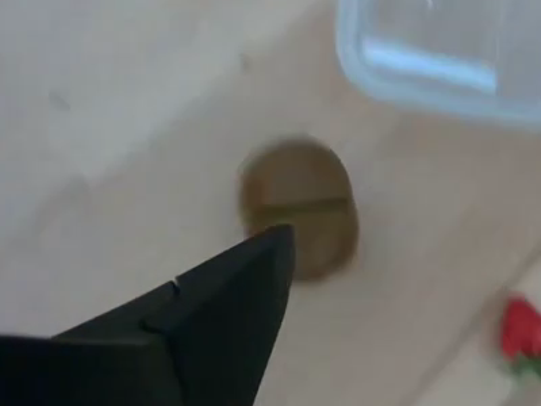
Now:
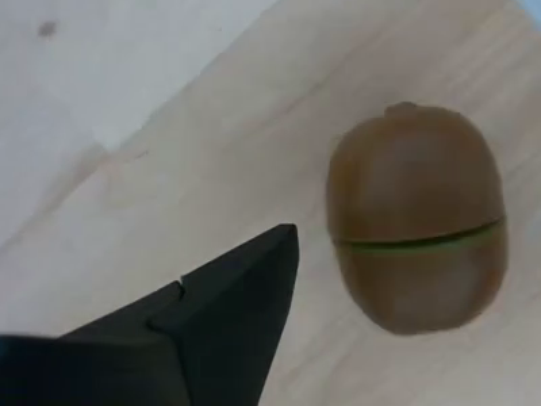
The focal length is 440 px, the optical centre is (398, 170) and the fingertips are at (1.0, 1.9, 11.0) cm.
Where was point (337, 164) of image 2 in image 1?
[246, 182]
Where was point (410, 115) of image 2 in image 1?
[294, 147]
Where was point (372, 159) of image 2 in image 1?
[270, 177]
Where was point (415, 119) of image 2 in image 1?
[297, 149]
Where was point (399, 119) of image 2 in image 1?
[287, 150]
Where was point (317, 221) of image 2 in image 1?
[233, 225]
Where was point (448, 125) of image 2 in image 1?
[318, 152]
